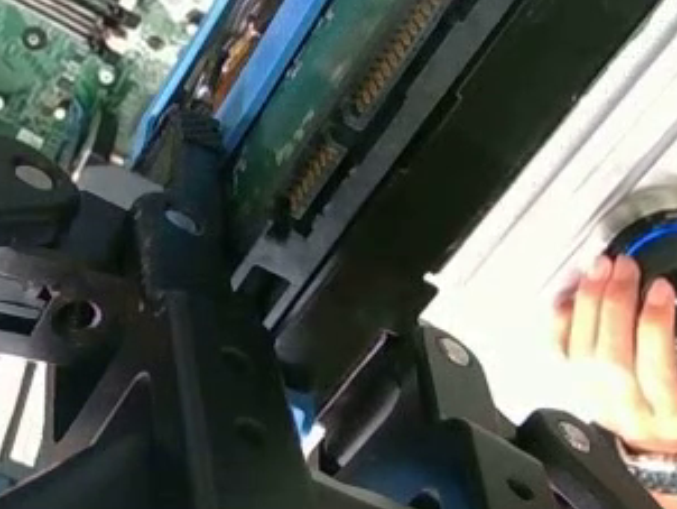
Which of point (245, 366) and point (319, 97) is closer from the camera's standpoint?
point (245, 366)

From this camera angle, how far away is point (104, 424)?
9.6 centimetres

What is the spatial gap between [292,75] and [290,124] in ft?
0.042

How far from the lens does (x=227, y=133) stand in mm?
150

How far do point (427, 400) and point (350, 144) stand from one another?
3.5 cm

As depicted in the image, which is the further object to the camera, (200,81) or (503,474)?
(200,81)

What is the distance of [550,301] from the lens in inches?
21.57

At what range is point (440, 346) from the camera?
0.423ft

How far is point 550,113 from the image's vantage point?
0.117m

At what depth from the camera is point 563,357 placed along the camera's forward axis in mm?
531

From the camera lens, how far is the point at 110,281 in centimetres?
10.8

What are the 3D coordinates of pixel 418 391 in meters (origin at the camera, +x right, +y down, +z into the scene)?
(0.010, 0.018, 0.120)

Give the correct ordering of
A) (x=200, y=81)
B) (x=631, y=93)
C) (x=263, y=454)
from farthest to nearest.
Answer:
1. (x=631, y=93)
2. (x=200, y=81)
3. (x=263, y=454)

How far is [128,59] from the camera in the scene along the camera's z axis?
421 millimetres

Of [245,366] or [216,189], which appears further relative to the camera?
[216,189]

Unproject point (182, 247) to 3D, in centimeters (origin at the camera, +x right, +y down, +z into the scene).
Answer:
(-2.0, -0.1, 11.5)

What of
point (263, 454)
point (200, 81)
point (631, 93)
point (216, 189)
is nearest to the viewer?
point (263, 454)

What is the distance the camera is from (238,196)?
0.137 metres

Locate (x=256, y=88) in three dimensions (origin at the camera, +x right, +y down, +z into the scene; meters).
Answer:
(-0.014, -0.027, 0.146)

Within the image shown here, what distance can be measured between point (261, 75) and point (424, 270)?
4.4 cm

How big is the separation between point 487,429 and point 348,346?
26 mm

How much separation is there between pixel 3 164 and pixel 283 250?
40 millimetres
